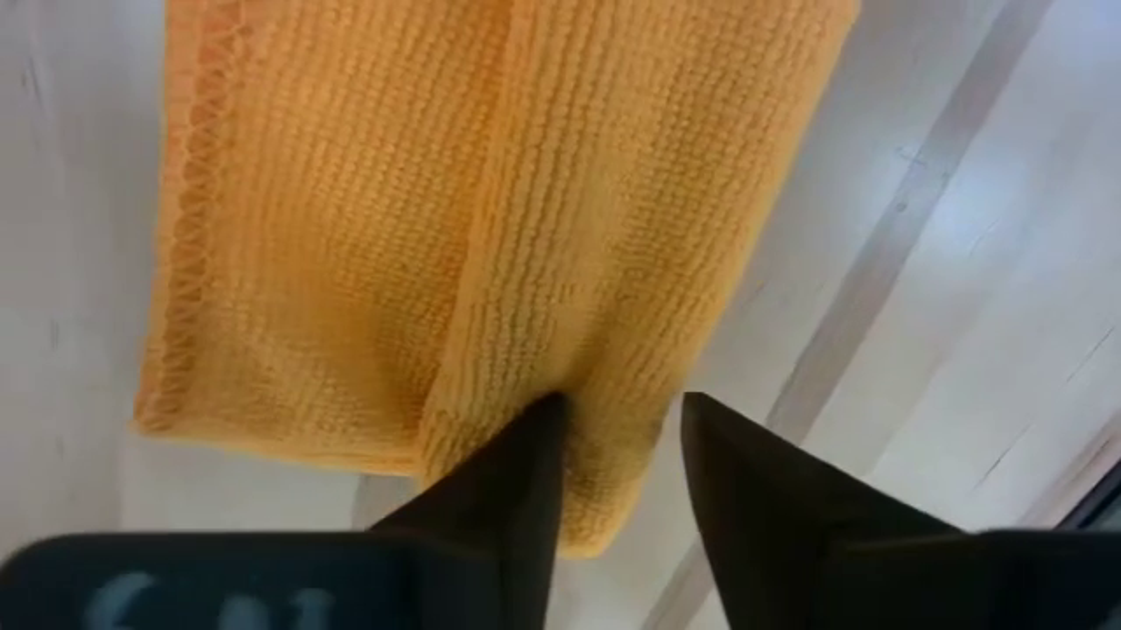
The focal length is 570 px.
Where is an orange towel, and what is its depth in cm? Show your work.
Position in the image: (491, 228)
Edge pixels: (159, 234), (740, 280)
Size in the image = √((740 - 159)² + (280 - 234)²) = 583 px
True size ≈ 9.1 cm
Distance = focal length × true size / size in the image = 570 × 9.1 / 583 = 8.9 cm
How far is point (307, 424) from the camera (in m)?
0.099
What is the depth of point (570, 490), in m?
0.109
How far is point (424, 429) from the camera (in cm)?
10.3
